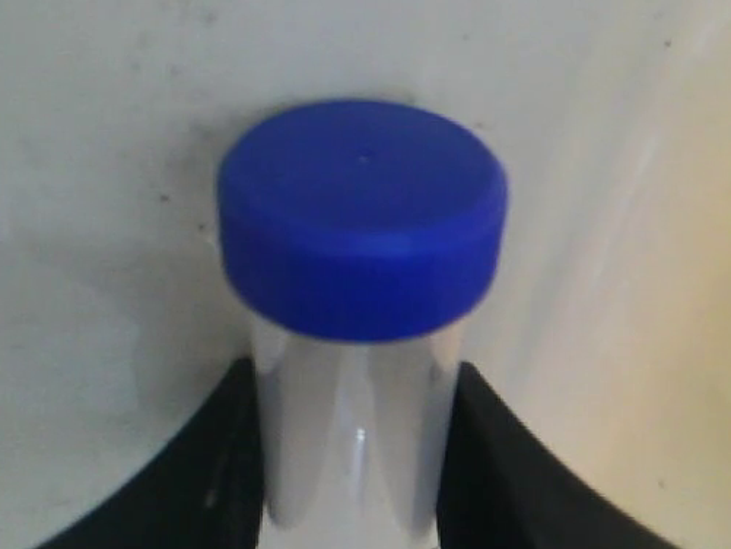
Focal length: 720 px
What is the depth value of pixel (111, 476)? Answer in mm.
120 mm.
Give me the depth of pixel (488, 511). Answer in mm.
81 mm, roughly.
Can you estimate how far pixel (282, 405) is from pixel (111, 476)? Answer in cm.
My estimate is 4.1 cm.
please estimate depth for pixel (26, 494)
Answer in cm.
Maybe 11.8 cm.
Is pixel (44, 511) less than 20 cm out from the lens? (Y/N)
Y
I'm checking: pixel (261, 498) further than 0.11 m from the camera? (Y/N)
N
